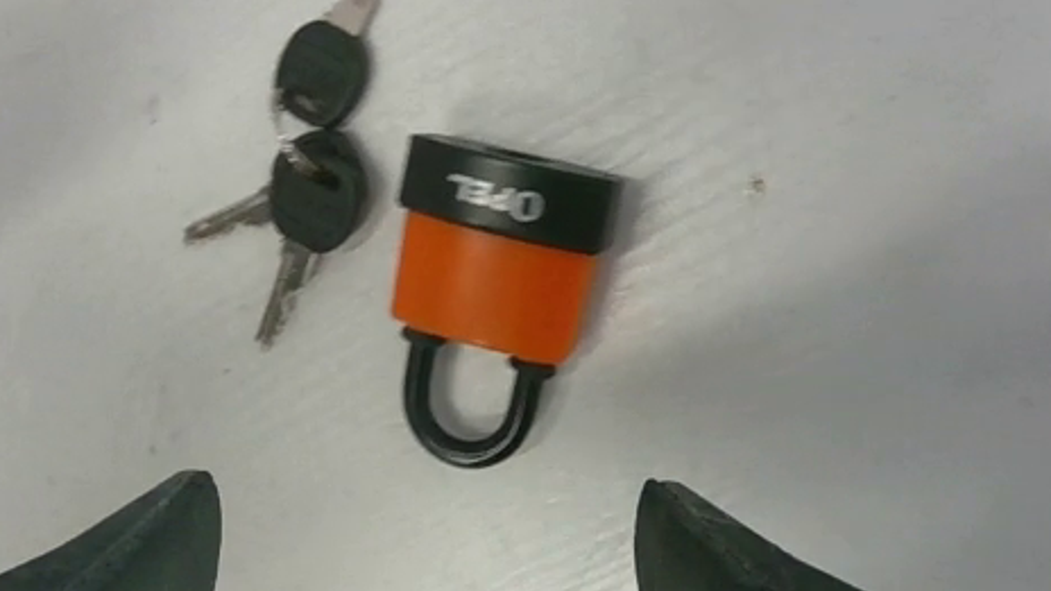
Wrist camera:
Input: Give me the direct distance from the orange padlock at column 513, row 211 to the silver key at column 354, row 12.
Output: distance from the orange padlock at column 513, row 211 to the silver key at column 354, row 12 is roughly 6.8cm
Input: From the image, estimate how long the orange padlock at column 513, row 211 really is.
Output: The longest side of the orange padlock at column 513, row 211 is approximately 7.3cm.
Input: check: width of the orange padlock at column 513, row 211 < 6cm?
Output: yes
